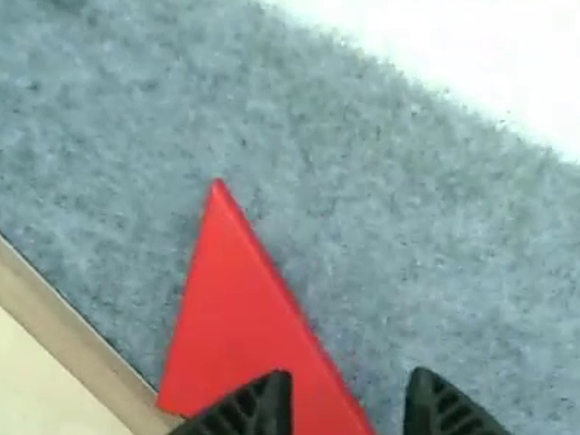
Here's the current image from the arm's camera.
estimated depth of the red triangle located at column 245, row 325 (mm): 173
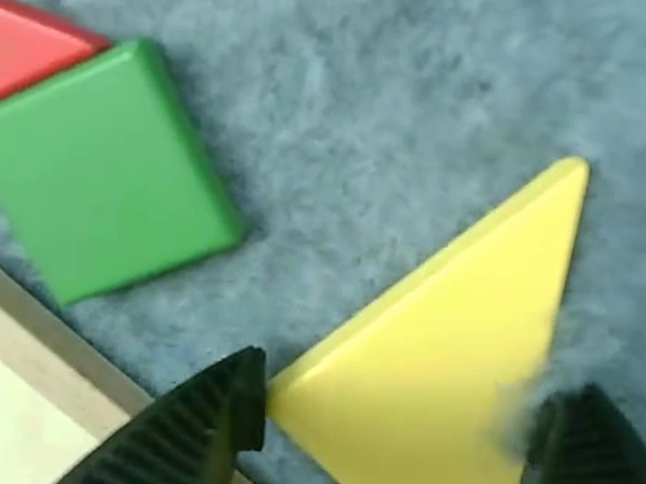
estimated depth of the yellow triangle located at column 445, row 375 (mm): 115
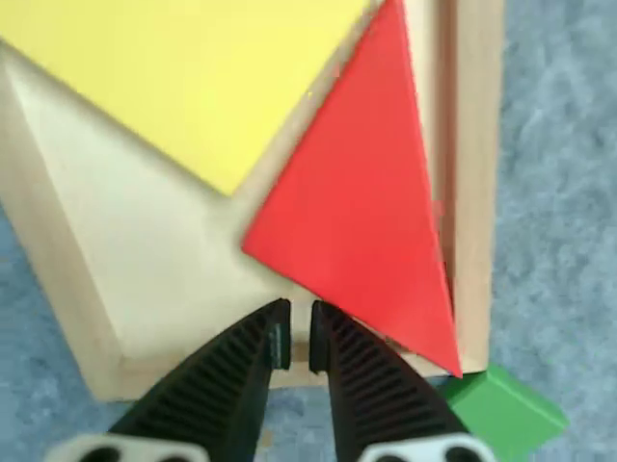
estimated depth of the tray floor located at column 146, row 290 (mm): 126
